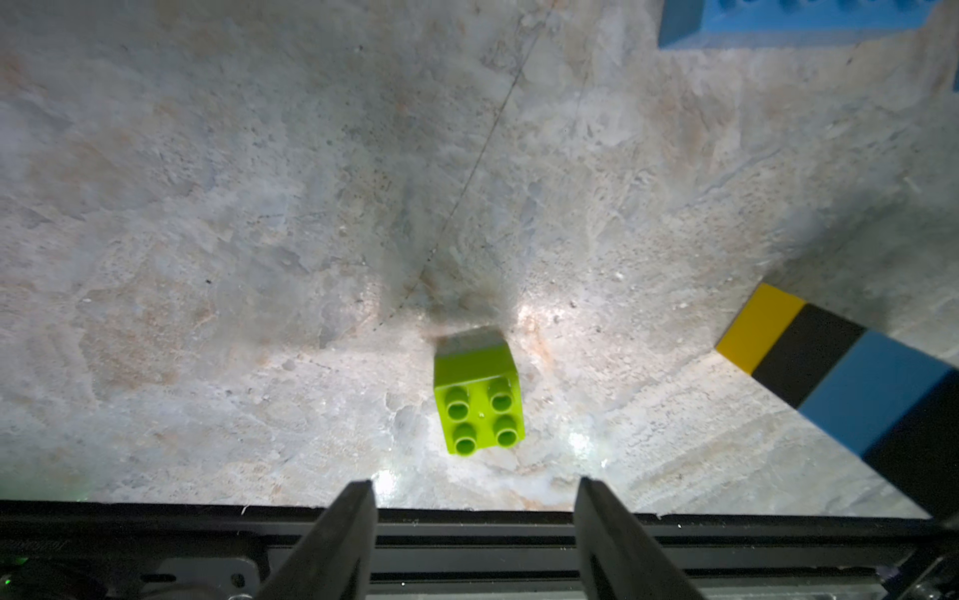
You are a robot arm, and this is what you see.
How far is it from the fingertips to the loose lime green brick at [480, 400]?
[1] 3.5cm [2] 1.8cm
1
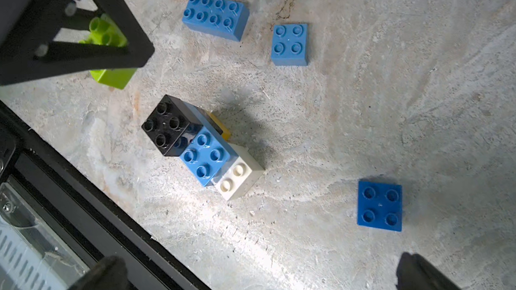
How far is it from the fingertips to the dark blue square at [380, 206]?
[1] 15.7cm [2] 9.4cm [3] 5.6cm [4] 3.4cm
1
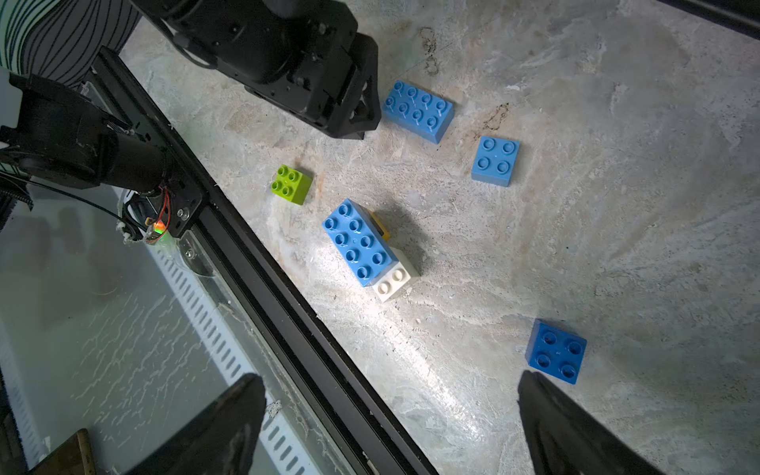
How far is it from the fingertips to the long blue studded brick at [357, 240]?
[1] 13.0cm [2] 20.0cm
1
